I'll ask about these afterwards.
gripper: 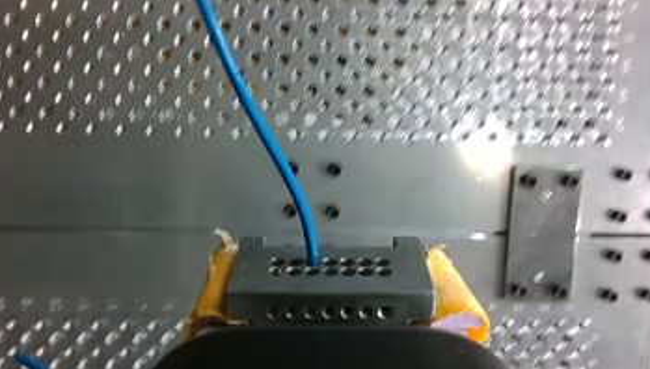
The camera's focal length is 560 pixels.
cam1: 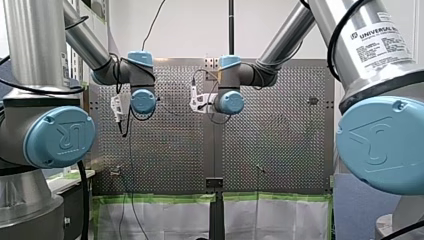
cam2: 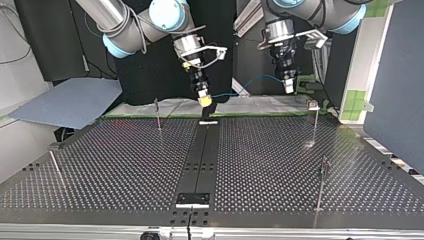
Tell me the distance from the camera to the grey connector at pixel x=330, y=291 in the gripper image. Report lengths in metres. 0.106 m
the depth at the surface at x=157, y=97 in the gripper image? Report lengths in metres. 0.386 m
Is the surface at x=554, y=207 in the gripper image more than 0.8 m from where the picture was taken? no
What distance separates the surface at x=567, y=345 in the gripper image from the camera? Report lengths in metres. 0.429 m
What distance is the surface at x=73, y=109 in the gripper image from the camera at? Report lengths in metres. 0.383 m
